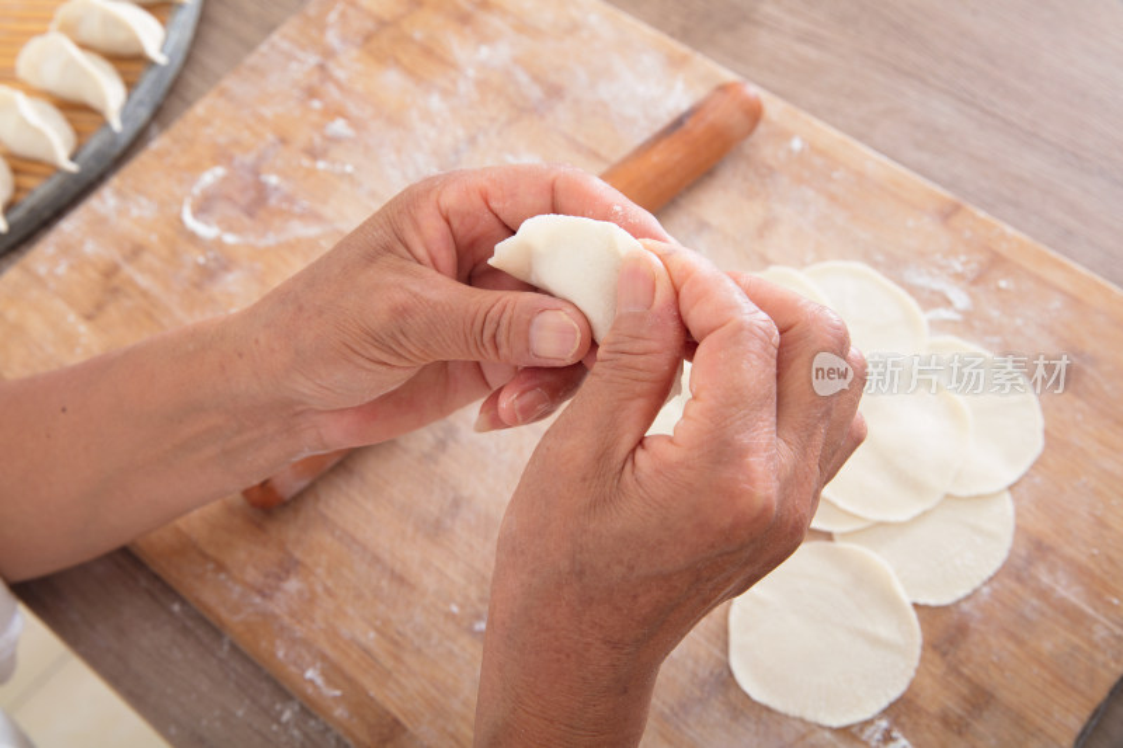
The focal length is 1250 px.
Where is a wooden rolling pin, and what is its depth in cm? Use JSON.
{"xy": [638, 183], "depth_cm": 52.8}
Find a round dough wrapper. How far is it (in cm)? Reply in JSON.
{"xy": [826, 636], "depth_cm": 47.6}
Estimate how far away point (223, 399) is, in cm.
45.9
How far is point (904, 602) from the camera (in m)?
0.474
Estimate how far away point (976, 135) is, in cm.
58.5
